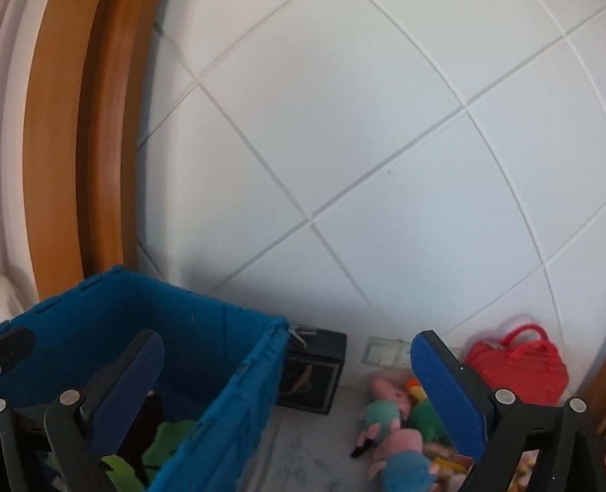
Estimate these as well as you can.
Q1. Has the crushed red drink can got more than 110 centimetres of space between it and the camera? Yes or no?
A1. Not in view.

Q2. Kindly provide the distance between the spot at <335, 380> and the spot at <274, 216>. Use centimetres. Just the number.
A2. 36.9

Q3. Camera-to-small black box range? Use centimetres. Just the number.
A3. 58.7

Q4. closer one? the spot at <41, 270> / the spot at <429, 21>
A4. spot at <429, 21>

